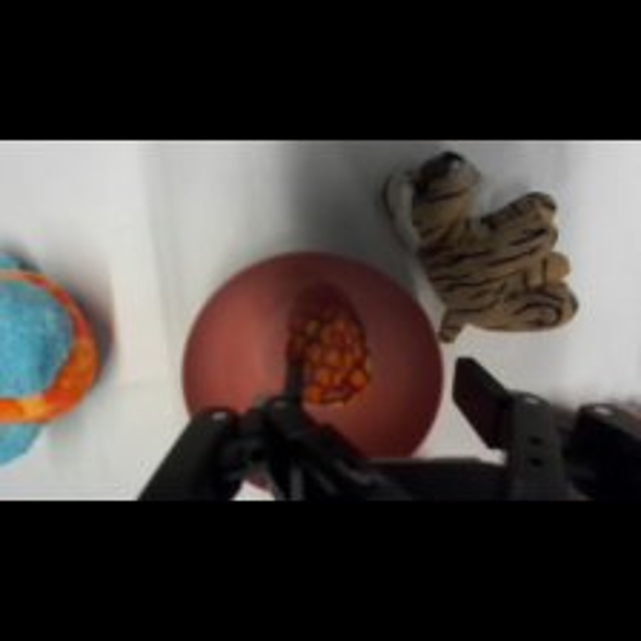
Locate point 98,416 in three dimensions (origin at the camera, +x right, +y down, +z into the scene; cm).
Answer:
(-20.0, 8.2, 31.1)

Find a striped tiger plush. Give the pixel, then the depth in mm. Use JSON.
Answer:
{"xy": [487, 256], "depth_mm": 213}

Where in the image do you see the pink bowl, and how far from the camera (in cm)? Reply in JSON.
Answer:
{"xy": [230, 336], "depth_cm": 26.2}

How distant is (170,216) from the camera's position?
27.0 cm

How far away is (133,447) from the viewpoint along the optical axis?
0.317 metres

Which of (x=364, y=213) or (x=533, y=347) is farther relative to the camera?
(x=533, y=347)

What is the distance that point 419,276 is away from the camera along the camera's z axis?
278 millimetres

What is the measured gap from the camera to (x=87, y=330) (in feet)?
0.853

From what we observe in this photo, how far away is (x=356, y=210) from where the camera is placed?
267 mm

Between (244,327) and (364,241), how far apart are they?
0.379ft

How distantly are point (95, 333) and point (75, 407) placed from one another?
7.5cm

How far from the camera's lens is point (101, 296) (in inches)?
11.25

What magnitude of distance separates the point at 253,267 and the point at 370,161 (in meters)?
0.125

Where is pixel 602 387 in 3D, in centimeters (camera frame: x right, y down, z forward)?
(24.1, 5.4, 29.8)

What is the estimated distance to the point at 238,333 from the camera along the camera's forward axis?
0.267 m

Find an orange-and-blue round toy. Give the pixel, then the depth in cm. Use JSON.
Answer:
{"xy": [35, 350], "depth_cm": 20.7}

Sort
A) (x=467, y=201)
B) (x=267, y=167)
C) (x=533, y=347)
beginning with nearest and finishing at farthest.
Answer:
(x=467, y=201) → (x=267, y=167) → (x=533, y=347)

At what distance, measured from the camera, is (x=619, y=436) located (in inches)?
4.03

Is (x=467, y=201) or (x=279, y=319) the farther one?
(x=279, y=319)

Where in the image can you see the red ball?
(330,353)

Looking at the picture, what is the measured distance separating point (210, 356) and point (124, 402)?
0.118 meters
